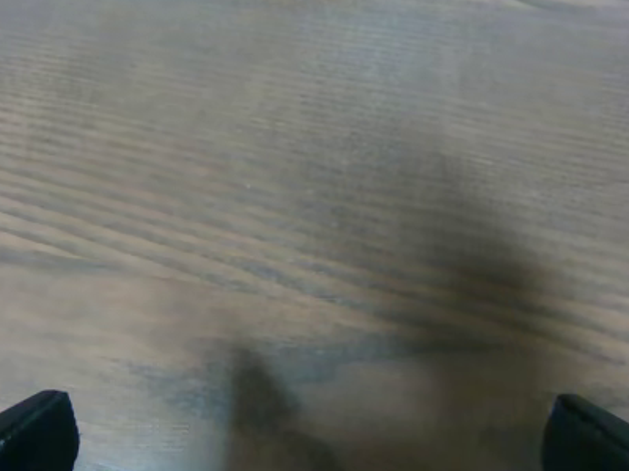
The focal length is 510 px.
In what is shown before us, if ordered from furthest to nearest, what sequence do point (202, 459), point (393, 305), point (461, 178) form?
1. point (461, 178)
2. point (393, 305)
3. point (202, 459)

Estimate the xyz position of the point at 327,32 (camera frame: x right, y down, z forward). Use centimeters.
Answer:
(0.6, -10.1, 25.3)

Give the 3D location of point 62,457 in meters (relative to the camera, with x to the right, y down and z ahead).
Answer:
(-0.046, 0.041, 0.092)

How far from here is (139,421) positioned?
169mm

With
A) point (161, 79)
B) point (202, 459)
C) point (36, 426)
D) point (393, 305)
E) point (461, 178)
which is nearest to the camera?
point (36, 426)

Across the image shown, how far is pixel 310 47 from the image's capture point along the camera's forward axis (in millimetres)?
248

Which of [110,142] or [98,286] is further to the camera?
[110,142]

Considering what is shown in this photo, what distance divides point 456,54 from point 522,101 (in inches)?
1.55

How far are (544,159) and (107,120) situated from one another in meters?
0.19

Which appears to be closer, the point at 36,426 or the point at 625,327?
the point at 36,426

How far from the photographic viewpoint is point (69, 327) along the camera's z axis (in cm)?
18.4

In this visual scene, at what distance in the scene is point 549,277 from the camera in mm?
193

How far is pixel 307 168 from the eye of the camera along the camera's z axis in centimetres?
21.6

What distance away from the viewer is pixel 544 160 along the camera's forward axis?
217mm

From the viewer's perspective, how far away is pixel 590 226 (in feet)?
0.66

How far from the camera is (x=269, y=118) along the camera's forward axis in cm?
22.8

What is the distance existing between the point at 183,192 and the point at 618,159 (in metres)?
0.18

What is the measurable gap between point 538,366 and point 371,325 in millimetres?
59

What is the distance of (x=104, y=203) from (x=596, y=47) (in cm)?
23.9

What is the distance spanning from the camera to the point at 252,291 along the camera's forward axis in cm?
19.1

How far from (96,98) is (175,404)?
0.482 feet

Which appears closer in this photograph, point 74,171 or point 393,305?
point 393,305

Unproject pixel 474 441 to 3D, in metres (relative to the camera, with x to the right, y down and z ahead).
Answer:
(0.052, 0.067, 0.166)
